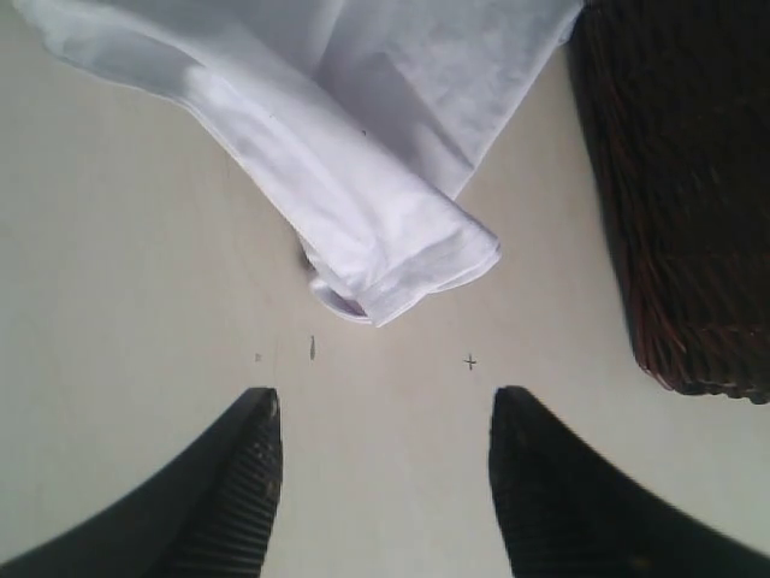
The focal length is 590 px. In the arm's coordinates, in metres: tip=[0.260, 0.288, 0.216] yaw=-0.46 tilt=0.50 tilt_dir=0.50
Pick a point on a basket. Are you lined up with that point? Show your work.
Basket: at (686, 181)
Where the gripper would land: (256, 341)
Offset right in the picture ~ 0.239 m
Offset up in the picture ~ 0.097 m
Picture right, in the arm's axes = (cos(yaw), sin(yaw)) = (cos(-0.46), sin(-0.46)) = (0.896, -0.444)
Picture up, in the arm's axes = (-sin(yaw), cos(yaw)) = (0.444, 0.896)
Move = offset right * picture right + offset up * picture up = 0.239 * (0.896, -0.444) + 0.097 * (0.444, 0.896) = (0.257, -0.019) m
New position = tip + move = (0.260, 0.288) + (0.257, -0.019) = (0.517, 0.269) m
Distance to move = sqrt(0.257**2 + (-0.019)**2) = 0.258 m
Lined up (within 0.02 m)? 0.258 >= 0.02, so no
